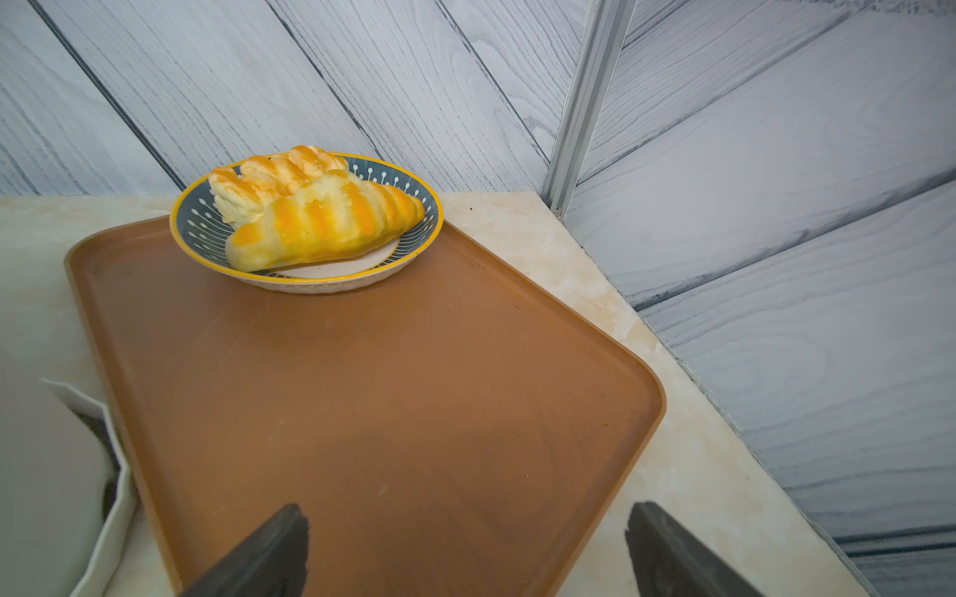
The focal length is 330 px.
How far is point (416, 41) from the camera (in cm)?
32.0
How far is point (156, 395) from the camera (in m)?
0.187
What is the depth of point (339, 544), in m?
0.152
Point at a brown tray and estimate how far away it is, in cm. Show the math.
Position in the image: (426, 405)
Edge pixels: (111, 404), (662, 416)
Size in the image = √((662 - 111)² + (416 - 404)²) = 551 px
Actual size ≈ 32.0 cm
Distance = focal length × actual size / size in the image = 330 × 32.0 / 551 = 19.2 cm
